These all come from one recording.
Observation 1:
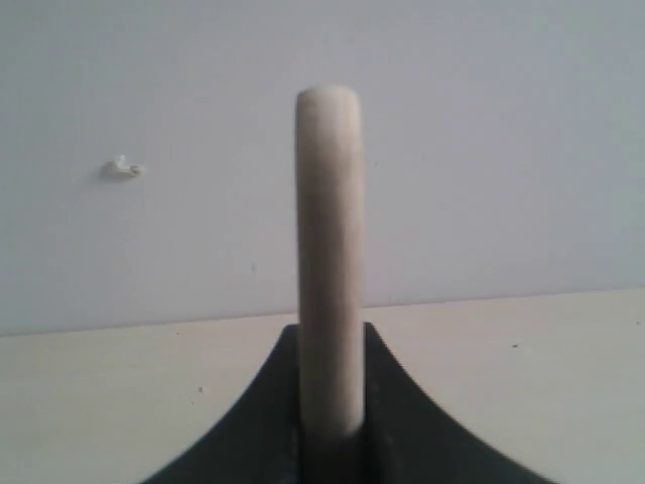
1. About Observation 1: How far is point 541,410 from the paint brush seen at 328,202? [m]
0.297 meters
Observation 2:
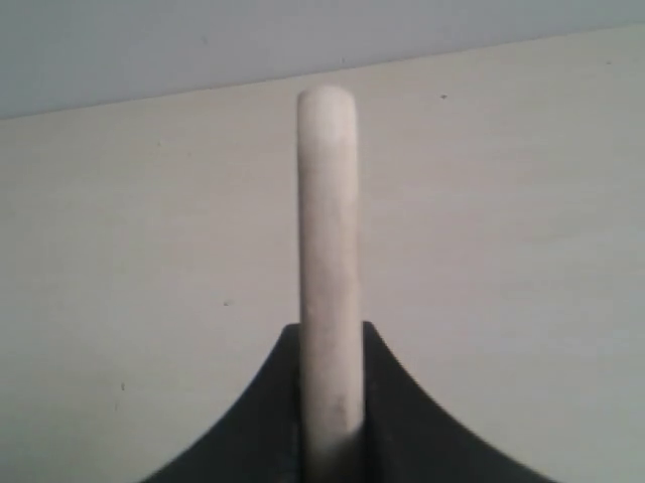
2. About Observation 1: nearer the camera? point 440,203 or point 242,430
point 242,430
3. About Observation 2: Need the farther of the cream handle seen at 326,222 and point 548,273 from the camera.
point 548,273
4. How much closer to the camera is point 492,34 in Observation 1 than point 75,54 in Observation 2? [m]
0.108 meters
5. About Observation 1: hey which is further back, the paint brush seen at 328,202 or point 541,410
point 541,410
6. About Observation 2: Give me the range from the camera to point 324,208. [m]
0.077 meters
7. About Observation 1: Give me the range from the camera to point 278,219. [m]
0.365 meters
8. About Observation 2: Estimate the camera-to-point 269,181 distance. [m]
0.341 meters
